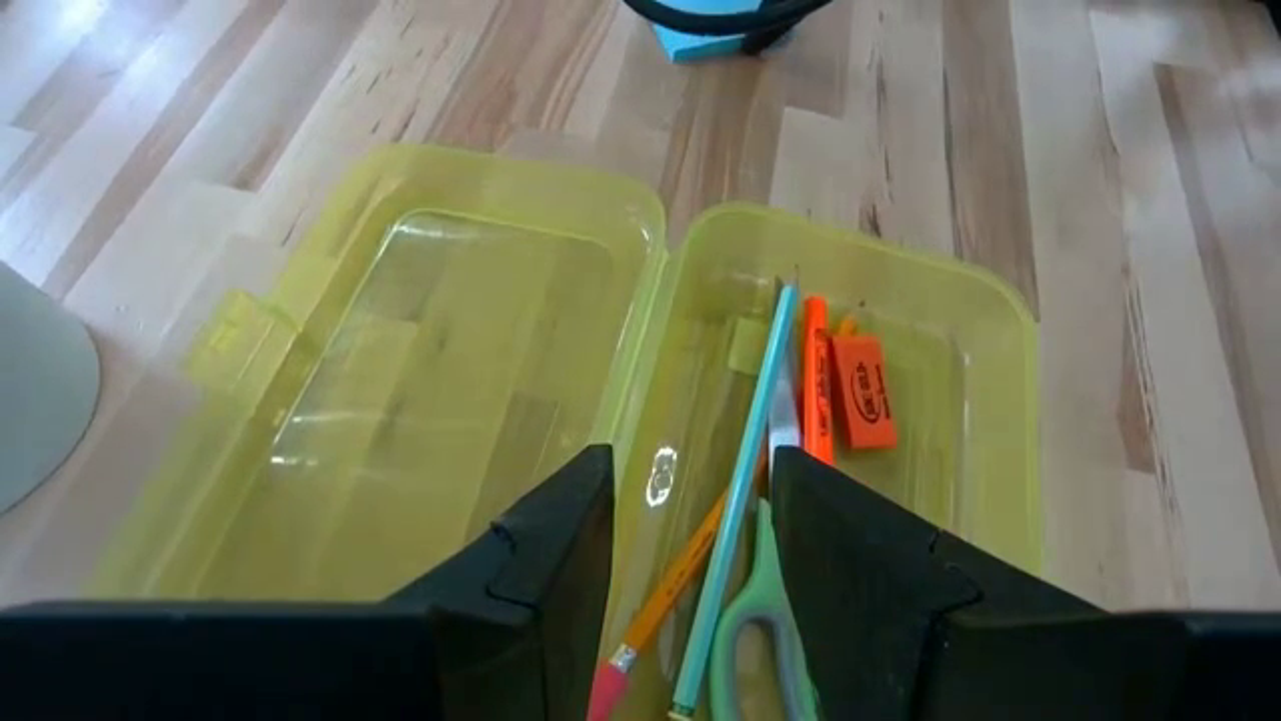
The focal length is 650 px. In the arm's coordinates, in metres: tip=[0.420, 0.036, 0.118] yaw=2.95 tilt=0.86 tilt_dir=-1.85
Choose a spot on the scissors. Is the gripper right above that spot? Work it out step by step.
Scissors: at (757, 607)
Spot straight below the gripper: (643, 600)
Gap right in the picture ≈ 0.036 m
Gap up in the picture ≈ -0.003 m
Picture right, in the arm's axes = (cos(yaw), sin(yaw)) = (cos(2.95), sin(2.95)) = (-0.982, 0.190)
Picture up, in the arm's axes = (-sin(yaw), cos(yaw)) = (-0.190, -0.982)
Move = gap right × picture right + gap up × picture up = 0.036 × (-0.982, 0.190) + (-0.003) × (-0.190, -0.982) = (-0.035, 0.010) m
Target = tip + move = (0.420, 0.036) + (-0.035, 0.010) = (0.385, 0.046) m
Length of the move = √((-0.035)² + 0.010²) = 0.036 m
Lined up (within 0.02 m)? 0.036 ≥ 0.02, so no
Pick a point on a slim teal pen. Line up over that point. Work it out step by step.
Slim teal pen: at (781, 331)
Spot straight below the gripper: (643, 600)
Gap right in the picture ≈ 0.055 m
Gap up in the picture ≈ 0.102 m
Picture right, in the arm's axes = (cos(yaw), sin(yaw)) = (cos(2.95), sin(2.95)) = (-0.982, 0.190)
Picture up, in the arm's axes = (-sin(yaw), cos(yaw)) = (-0.190, -0.982)
Move = gap right × picture right + gap up × picture up = 0.055 × (-0.982, 0.190) + 0.102 × (-0.190, -0.982) = (-0.073, -0.090) m
Target = tip + move = (0.420, 0.036) + (-0.073, -0.090) = (0.347, -0.054) m
Length of the move = √((-0.073)² + (-0.090)²) = 0.116 m
Already lined up (within 0.02 m)? 0.116 ≥ 0.02, so no
